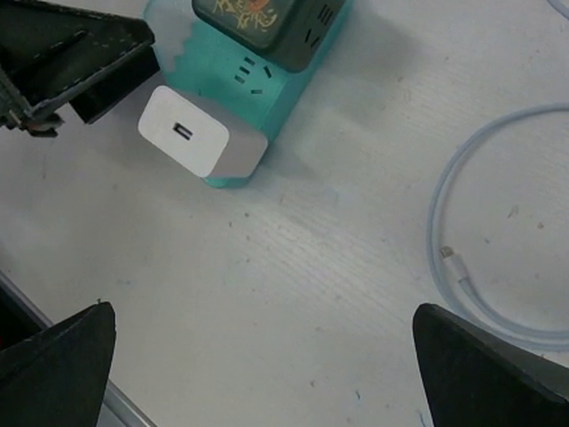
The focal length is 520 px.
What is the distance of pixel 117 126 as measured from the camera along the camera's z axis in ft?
1.43

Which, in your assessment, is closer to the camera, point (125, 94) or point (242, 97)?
point (242, 97)

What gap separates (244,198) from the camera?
36.8 centimetres

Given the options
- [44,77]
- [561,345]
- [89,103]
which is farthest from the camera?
[89,103]

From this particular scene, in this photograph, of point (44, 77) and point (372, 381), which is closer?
point (44, 77)

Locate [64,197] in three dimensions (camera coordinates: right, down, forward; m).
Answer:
(-0.200, -0.014, 0.466)

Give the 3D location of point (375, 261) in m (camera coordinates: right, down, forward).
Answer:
(0.055, 0.029, 0.318)

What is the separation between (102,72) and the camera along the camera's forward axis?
0.29m

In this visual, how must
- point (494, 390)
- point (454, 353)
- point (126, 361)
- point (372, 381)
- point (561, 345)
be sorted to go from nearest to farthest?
point (494, 390) < point (454, 353) < point (561, 345) < point (372, 381) < point (126, 361)

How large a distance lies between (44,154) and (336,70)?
0.30 metres

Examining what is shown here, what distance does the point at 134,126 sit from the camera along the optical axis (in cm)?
42.6

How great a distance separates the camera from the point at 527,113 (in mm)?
280

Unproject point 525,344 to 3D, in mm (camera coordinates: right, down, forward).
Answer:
(128, 69, 273)

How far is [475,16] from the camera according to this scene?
0.30 metres

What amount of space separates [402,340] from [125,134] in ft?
0.90

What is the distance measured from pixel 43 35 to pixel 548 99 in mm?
270

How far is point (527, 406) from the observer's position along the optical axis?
0.283 feet

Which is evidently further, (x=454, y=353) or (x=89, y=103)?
(x=89, y=103)

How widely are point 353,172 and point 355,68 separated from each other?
0.07 metres

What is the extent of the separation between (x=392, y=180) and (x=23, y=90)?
21.5 centimetres

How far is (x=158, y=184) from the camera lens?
0.41m

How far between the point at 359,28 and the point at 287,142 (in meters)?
0.08

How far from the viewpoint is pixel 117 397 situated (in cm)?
41.9
